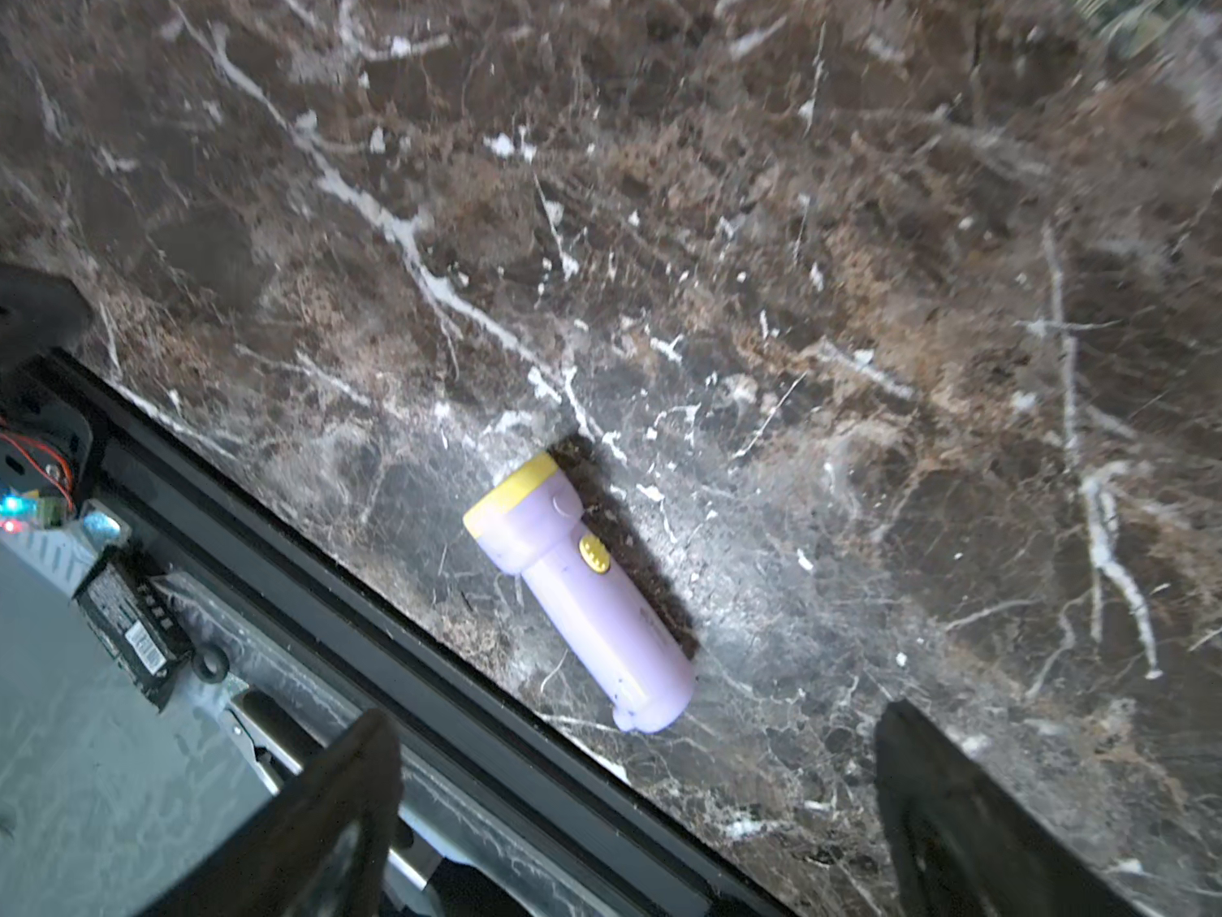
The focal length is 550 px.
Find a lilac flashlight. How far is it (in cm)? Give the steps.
Location: (528, 529)
Opposite edges: (501, 482), (679, 715)
Size in pixels = √((679 - 501)² + (715 - 482)²) = 293 px
Physical size ≈ 11.8 cm
Depth = focal length · physical size / size in pixels = 550 · 11.8 / 293 = 22.2 cm
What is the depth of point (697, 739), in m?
0.266
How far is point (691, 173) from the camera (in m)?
0.227
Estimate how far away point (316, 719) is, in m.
0.306
